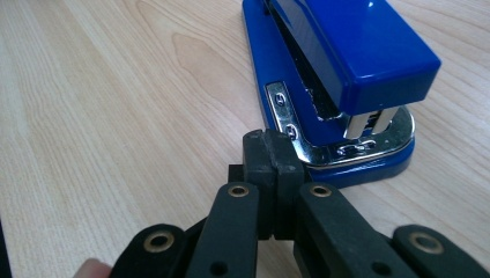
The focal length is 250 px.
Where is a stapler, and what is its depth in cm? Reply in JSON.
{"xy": [346, 65], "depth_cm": 7.8}
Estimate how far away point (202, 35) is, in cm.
16.6
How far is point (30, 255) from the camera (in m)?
0.11
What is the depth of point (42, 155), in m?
0.13
